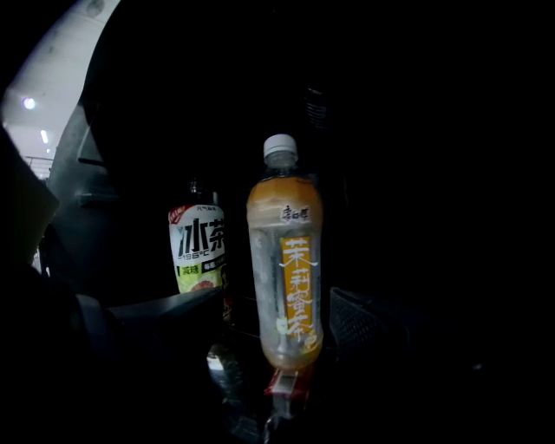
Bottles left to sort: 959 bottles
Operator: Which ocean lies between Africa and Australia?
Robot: The Indian Ocean lies between Africa and Australia.
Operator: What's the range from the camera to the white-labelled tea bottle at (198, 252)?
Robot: 15.0 centimetres
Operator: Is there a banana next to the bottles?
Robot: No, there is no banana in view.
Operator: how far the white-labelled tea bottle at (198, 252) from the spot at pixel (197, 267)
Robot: 2.0 centimetres
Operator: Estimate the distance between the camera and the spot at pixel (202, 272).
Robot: 15.1 centimetres
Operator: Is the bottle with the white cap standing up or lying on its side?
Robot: It is standing upright.
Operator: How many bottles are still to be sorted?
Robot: 959 bottles
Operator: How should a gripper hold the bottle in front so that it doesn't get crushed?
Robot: Gently, around its middle
